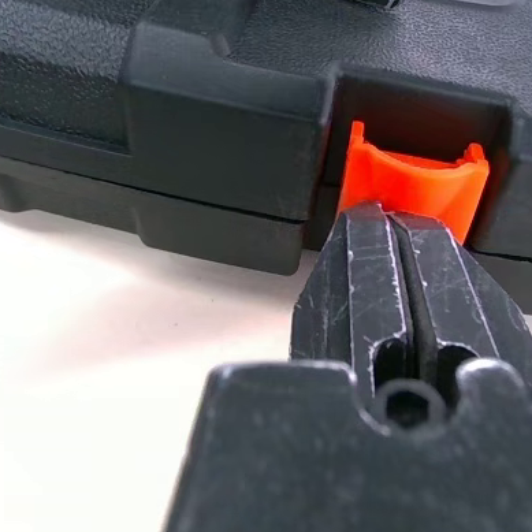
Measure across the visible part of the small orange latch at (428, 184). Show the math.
Physical size ≈ 2.7 cm
Endpoints: (345, 168), (482, 195)
Size in pixels = √((482 - 345)² + (195 - 168)²) = 140 px
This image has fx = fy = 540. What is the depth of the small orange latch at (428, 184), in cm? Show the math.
Distance = focal length × physical size / size in pixels = 540 × 2.7 / 140 = 10.4 cm
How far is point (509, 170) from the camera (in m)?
0.103
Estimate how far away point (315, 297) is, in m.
0.070
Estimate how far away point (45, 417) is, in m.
0.104
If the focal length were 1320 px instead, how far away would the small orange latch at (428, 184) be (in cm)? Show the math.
Distance = focal length × physical size / size in pixels = 1320 × 2.7 / 140 = 25.5 cm
